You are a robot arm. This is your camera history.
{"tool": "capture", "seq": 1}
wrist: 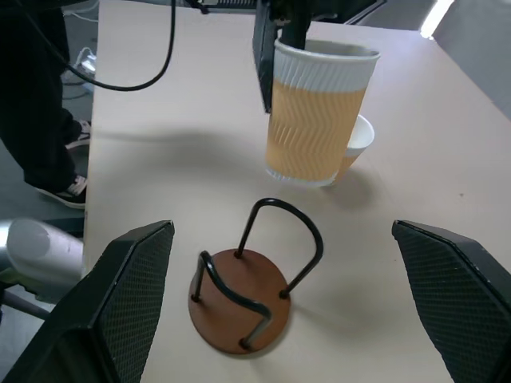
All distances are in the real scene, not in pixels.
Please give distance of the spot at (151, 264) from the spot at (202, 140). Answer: Approx. 36.8 cm
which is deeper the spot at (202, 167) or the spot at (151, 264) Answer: The spot at (202, 167)
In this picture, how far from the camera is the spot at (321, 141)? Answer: Approx. 20.7 cm
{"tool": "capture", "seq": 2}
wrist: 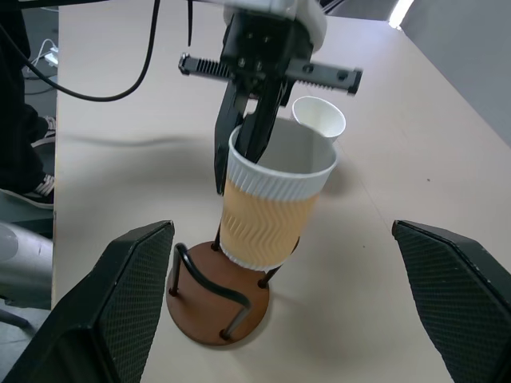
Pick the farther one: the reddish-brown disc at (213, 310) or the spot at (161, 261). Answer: The reddish-brown disc at (213, 310)
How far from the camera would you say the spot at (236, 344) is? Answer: Approx. 29.6 cm
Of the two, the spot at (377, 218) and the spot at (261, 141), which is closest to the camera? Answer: The spot at (261, 141)
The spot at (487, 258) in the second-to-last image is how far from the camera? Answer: Approx. 7.2 cm
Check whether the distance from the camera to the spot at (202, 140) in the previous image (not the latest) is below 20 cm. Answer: Nope
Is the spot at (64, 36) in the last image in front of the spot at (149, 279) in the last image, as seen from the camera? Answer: Nope
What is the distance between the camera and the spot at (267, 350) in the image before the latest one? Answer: Approx. 29.7 cm
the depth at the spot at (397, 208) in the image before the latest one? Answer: Approx. 43.8 cm
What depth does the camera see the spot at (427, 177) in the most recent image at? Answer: Approx. 50.0 cm
